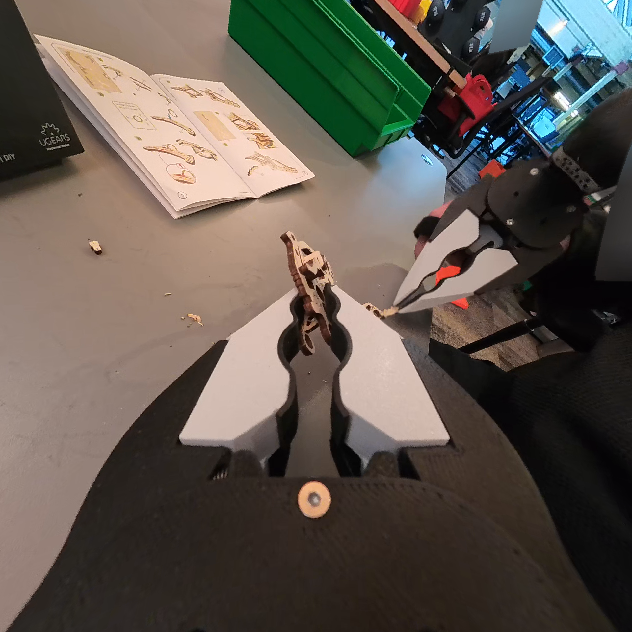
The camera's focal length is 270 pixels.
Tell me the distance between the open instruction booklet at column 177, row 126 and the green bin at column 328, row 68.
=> 25.0 cm
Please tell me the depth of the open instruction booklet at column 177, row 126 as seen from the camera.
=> 23.5 cm
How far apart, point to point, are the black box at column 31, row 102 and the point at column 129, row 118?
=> 7.1 cm
